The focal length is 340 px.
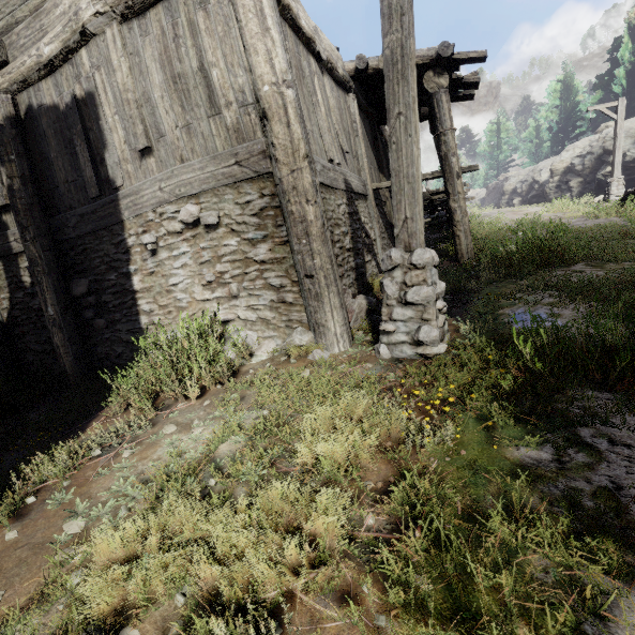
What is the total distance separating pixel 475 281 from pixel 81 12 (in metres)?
7.38

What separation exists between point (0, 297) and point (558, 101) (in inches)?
2191

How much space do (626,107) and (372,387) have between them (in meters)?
44.6

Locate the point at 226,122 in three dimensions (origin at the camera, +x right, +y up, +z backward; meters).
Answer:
(-1.19, 2.56, -4.60)

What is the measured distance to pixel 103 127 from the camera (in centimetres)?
528

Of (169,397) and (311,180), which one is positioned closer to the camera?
(169,397)

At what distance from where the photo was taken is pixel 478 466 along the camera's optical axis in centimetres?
224

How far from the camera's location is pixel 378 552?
1.82 metres

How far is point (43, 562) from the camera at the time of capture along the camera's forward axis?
217 centimetres

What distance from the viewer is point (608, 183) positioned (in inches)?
680

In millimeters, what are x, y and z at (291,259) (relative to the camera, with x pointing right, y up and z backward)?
(-339, 772, -4634)

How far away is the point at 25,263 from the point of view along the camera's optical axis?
6564 millimetres

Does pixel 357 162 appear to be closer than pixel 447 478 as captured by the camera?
No

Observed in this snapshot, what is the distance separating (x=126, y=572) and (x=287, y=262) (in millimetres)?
3549

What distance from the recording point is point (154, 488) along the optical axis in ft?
8.01

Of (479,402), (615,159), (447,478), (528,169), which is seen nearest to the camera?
(447,478)

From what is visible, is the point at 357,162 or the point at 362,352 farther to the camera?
the point at 357,162

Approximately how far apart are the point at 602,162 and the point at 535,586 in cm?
2965

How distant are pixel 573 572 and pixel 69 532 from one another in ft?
9.67

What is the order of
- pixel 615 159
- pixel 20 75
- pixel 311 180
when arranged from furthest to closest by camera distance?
pixel 615 159 → pixel 20 75 → pixel 311 180

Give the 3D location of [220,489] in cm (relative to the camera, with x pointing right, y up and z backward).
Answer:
(-72, -127, -251)

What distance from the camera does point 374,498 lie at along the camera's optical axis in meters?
2.16

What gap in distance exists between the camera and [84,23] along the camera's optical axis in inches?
195
